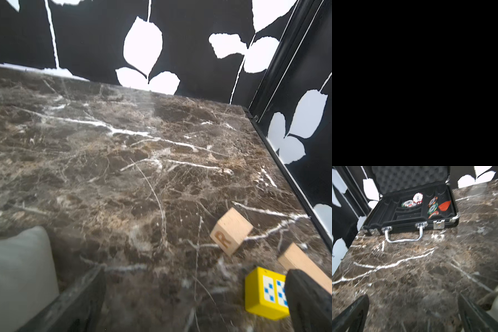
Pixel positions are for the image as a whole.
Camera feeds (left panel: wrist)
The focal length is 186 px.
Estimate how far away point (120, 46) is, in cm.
38.1
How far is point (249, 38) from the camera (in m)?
0.410
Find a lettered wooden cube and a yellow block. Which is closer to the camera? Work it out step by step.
Lettered wooden cube: at (231, 234), depth ≈ 19.1 cm
Yellow block: at (265, 293), depth ≈ 16.1 cm
Depths: 16.1 < 19.1
Closer: yellow block
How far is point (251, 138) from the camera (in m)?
0.383
